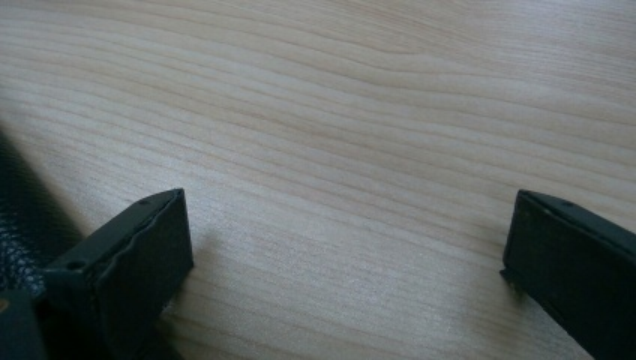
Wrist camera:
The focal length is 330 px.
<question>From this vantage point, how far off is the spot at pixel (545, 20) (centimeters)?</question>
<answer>14.1</answer>
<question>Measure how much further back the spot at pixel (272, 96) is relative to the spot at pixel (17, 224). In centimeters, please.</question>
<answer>4.6</answer>
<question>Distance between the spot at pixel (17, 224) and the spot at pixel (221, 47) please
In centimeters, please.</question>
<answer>9.4</answer>
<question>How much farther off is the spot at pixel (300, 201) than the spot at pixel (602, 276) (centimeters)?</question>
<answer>4.4</answer>
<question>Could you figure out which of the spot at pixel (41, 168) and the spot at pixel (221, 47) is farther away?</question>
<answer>spot at pixel (221, 47)</answer>
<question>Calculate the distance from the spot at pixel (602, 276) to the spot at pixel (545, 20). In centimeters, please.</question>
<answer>12.8</answer>
